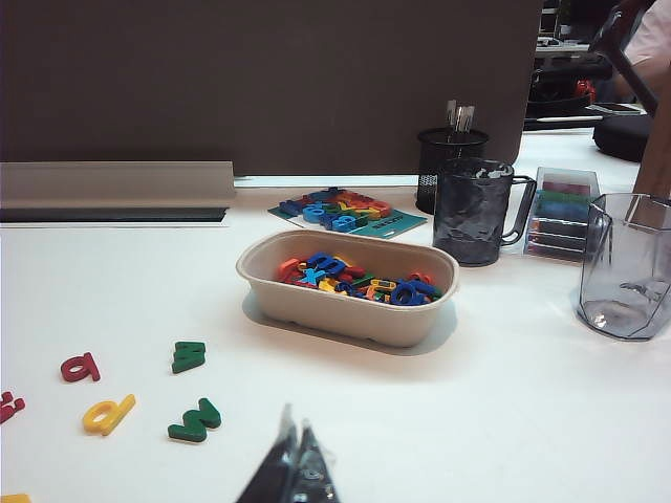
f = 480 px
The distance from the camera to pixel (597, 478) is 27 cm.
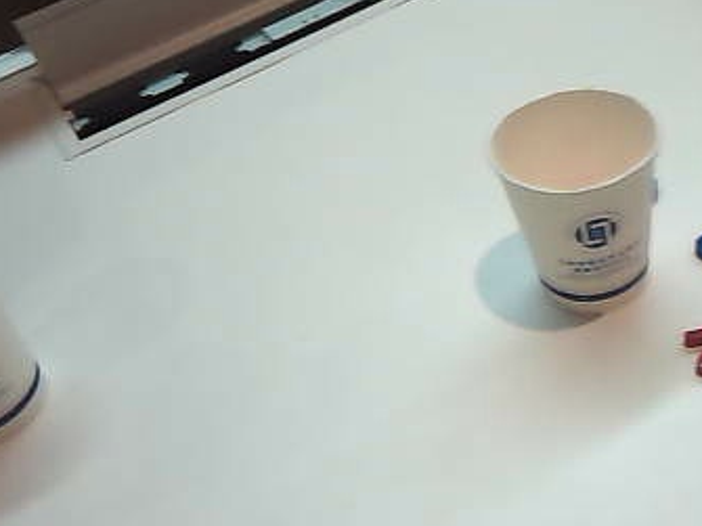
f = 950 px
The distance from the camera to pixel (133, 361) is 50 cm.
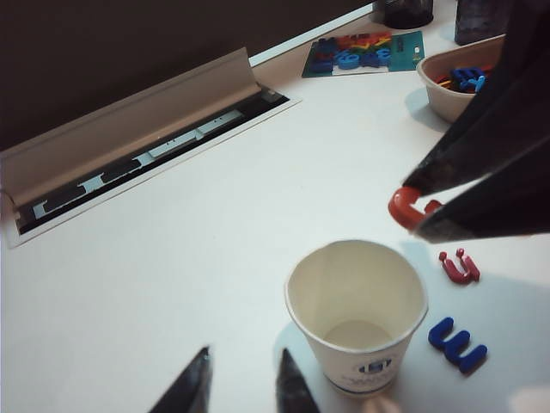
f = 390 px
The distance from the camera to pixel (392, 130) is 46 cm.
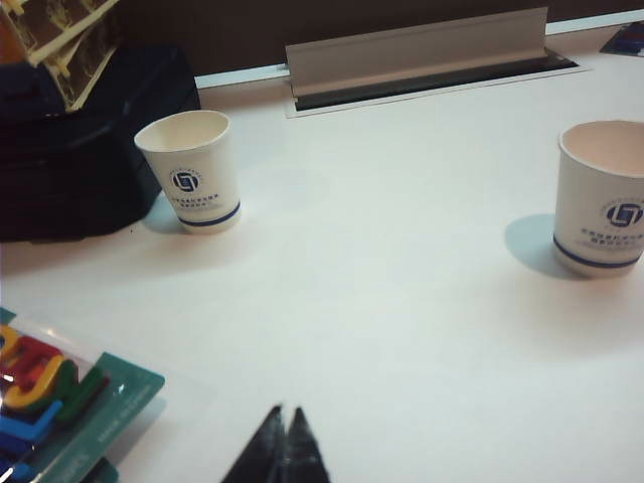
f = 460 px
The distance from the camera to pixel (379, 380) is 26 cm.
